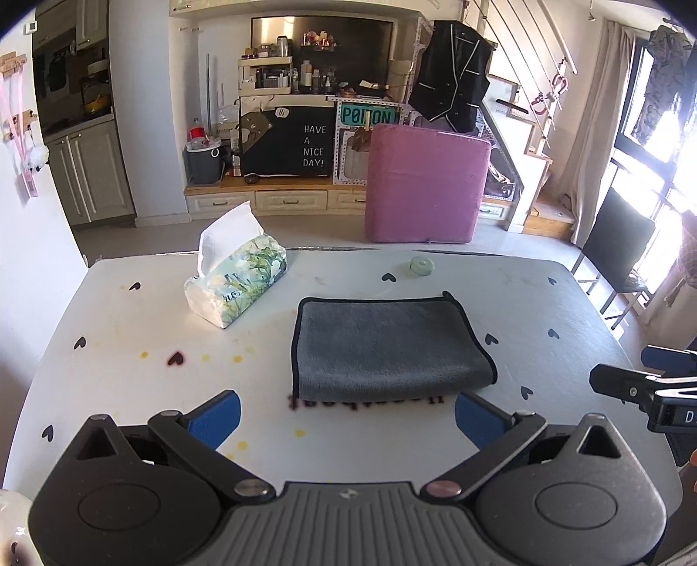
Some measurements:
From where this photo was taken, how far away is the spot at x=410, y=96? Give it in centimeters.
157.6 cm
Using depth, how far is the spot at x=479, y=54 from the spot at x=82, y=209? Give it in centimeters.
295.1 cm
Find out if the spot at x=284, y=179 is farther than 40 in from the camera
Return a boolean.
true
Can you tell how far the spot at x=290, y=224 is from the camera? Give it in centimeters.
202.9 cm
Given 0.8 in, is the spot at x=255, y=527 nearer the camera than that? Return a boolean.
false
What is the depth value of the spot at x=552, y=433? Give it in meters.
0.082 m
